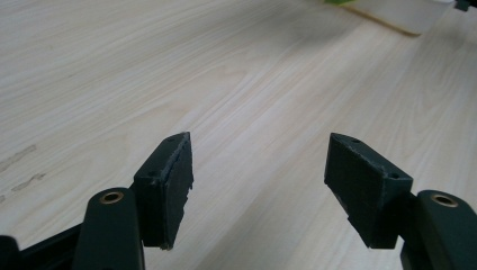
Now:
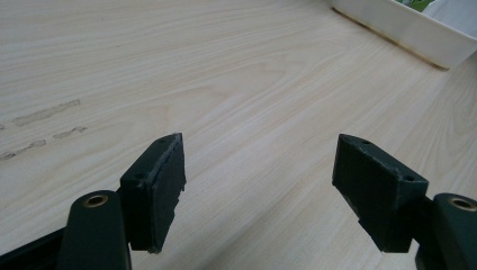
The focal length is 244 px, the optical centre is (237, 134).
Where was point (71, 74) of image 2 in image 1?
[24, 118]
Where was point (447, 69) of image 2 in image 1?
[418, 35]
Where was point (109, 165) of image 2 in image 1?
[71, 210]
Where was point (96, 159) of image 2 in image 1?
[57, 205]
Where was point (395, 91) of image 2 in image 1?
[363, 71]
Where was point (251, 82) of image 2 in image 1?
[210, 90]
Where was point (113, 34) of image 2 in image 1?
[64, 63]
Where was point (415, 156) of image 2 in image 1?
[382, 141]
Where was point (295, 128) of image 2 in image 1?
[257, 134]
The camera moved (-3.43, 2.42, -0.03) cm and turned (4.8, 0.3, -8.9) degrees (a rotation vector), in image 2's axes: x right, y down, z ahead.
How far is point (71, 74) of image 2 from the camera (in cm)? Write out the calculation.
Match in image 1: (24, 118)
Lens distortion: small
With the camera's turn undone = (24, 118) rotated by (-4.8, -0.3, 8.9) degrees = (27, 106)
Parallax in x = 27 − 71 = -44 px
Pixels from centre = 27 − 237 = -210 px
Depth = (focal length × move right − pixels from centre × move ahead) ÷ parallax = (244 × (-3.43) − (-210) × (-0.03)) ÷ (-44) = (-836.92 − 6.3) ÷ (-44) = -843.22 ÷ (-44) = 19.2 cm
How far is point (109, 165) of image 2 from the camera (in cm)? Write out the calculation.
Match in image 1: (71, 210)
Lens distortion: small
With the camera's turn undone = (71, 210) rotated by (-4.8, -0.3, 8.9) degrees = (53, 205)
Parallax in x = 53 − 109 = -56 px
Pixels from centre = 53 − 237 = -184 px
Depth = (focal length × move right − pixels from centre × move ahead) ÷ parallax = (244 × (-3.43) − (-184) × (-0.03)) ÷ (-56) = (-836.92 − 5.52) ÷ (-56) = -842.44 ÷ (-56) = 15.0 cm
